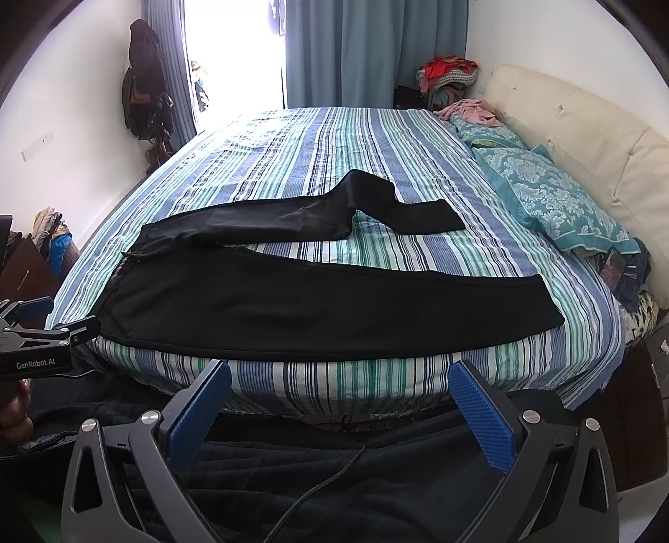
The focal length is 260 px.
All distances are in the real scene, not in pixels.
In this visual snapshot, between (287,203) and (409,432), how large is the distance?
54.7 cm

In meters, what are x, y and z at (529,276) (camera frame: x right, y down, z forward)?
(0.397, -0.023, 0.425)

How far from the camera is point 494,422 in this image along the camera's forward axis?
0.220 feet

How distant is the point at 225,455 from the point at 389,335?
0.889ft

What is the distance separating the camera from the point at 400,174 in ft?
2.469

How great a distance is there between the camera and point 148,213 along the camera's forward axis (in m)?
0.623

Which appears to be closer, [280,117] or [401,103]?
[280,117]

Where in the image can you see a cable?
[292,508]

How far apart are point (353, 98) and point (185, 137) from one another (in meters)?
1.813

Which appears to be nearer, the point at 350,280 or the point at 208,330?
the point at 208,330

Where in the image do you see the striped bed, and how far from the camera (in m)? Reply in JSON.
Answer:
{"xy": [334, 137], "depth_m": 0.981}

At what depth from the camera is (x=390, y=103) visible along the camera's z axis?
1.873m

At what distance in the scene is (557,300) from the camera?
38.8cm

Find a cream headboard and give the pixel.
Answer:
(585, 137)

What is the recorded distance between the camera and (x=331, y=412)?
14.50 inches

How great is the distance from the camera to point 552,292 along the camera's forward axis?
0.406 metres

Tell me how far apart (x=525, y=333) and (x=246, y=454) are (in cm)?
45.1

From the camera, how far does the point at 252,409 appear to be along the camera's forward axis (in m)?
0.374

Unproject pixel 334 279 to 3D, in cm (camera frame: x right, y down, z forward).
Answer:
(-0.5, -1.2, 42.2)

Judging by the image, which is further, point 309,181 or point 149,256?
point 309,181
